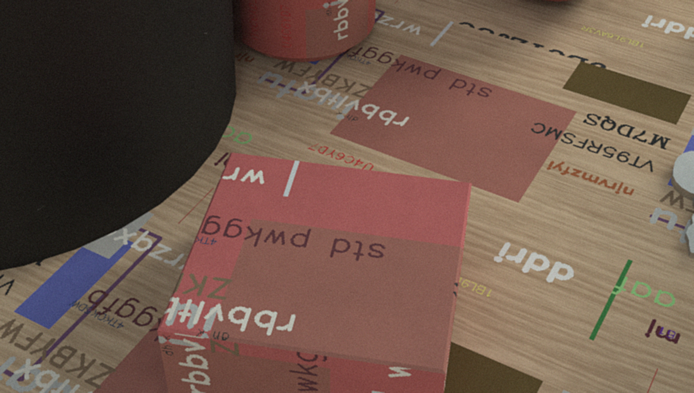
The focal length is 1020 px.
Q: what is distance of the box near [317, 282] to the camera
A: 28.7 cm from the camera.
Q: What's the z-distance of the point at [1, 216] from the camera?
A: Maybe 31.5 cm.
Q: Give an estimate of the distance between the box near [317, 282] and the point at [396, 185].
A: Around 4.7 cm, point to point.
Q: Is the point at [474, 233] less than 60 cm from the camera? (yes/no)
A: yes
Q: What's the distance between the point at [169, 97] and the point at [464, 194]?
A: About 10.1 cm.
